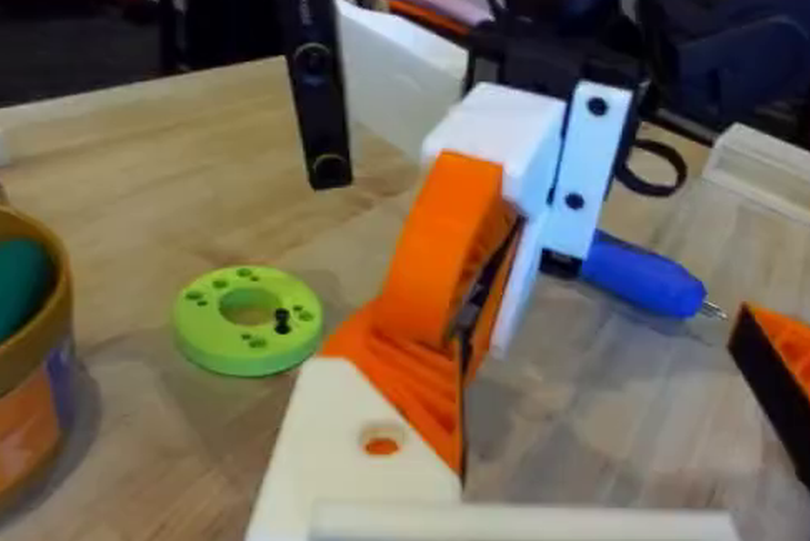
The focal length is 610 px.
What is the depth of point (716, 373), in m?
0.458
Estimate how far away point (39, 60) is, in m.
2.576
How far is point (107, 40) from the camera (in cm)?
290.8
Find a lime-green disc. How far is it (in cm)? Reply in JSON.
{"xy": [246, 310], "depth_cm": 39.3}
